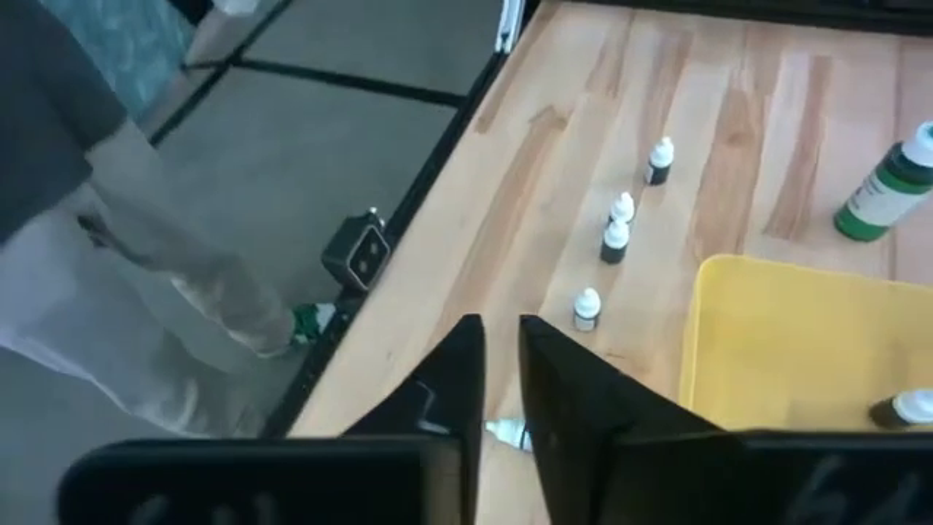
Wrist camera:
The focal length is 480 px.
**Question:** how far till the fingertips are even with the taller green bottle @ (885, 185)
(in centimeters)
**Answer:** about 22.4 cm

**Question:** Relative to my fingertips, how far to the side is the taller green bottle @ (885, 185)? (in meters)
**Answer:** 0.279 m to the right

